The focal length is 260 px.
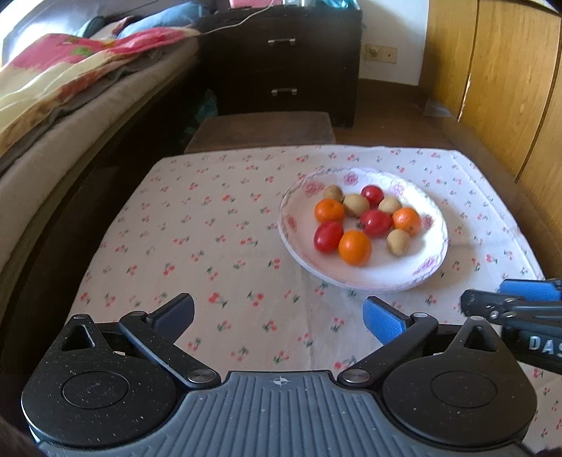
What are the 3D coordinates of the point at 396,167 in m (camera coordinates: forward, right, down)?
(0.373, 0.182, -0.110)

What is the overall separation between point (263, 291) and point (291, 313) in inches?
1.34

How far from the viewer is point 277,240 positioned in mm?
286

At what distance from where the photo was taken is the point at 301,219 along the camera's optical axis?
0.936 ft

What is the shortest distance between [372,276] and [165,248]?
22.5 centimetres

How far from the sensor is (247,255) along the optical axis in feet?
0.896

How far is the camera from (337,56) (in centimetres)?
74.2

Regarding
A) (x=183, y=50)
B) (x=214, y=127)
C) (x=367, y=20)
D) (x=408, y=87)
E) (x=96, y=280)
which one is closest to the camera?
(x=96, y=280)

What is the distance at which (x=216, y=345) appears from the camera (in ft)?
0.684

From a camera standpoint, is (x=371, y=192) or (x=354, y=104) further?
(x=354, y=104)

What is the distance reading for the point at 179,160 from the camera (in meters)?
0.422

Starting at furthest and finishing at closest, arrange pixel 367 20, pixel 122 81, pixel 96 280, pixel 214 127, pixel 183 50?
pixel 367 20 → pixel 183 50 → pixel 214 127 → pixel 122 81 → pixel 96 280

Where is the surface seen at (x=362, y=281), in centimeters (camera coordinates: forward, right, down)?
(23.6, 7.7, 4.0)

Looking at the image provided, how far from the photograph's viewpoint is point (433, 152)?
0.391 meters

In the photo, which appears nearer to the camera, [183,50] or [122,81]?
[122,81]

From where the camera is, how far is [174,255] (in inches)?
10.78

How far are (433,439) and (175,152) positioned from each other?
0.695 meters

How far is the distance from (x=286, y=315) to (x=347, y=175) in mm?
192

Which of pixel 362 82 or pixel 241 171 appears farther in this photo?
pixel 362 82

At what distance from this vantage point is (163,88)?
1.726 feet

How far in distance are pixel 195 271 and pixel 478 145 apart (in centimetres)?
102.1

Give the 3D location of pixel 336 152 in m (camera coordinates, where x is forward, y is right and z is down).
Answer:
(0.398, 0.090, -0.136)

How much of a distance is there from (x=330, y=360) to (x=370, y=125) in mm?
1035
